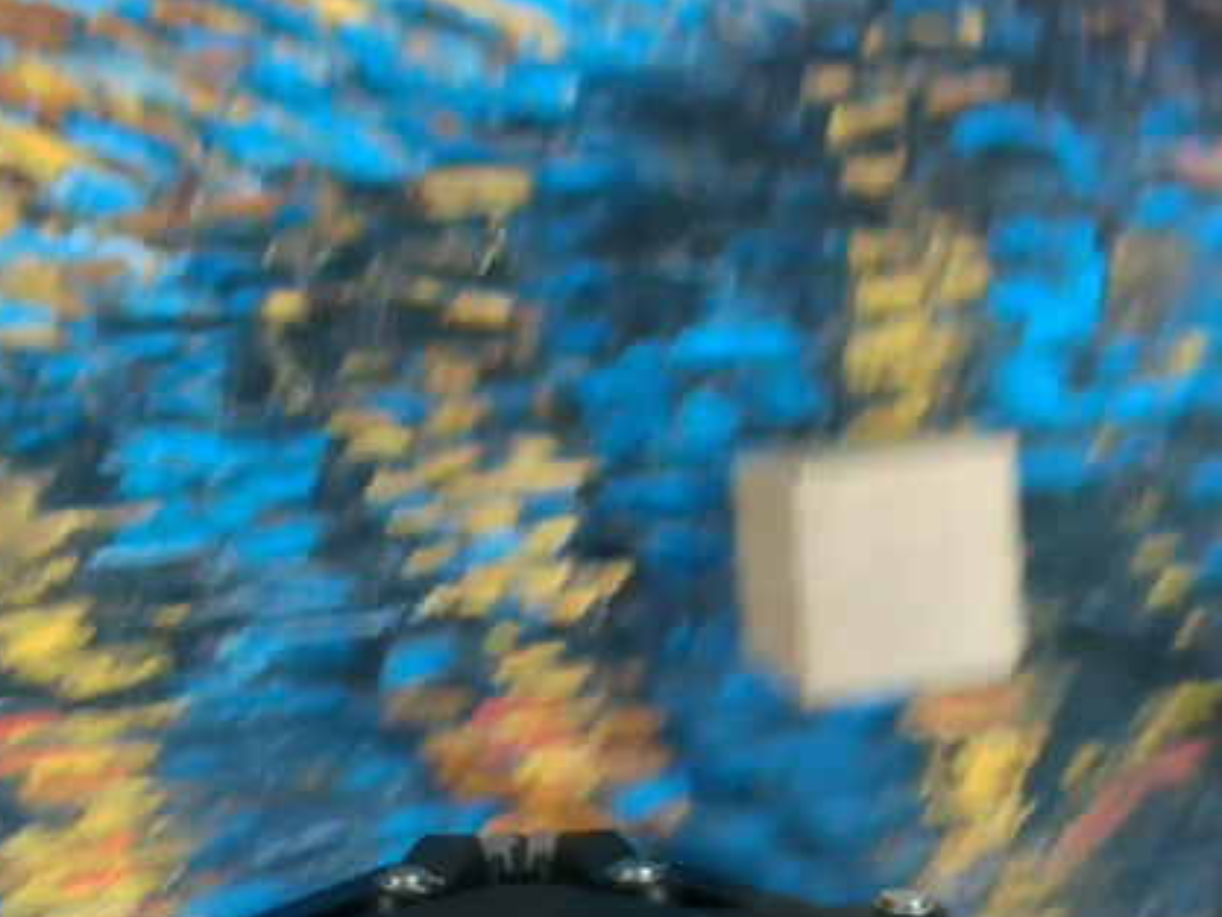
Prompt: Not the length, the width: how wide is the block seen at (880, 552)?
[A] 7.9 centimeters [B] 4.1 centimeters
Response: A

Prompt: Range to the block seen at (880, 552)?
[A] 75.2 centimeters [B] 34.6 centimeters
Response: B

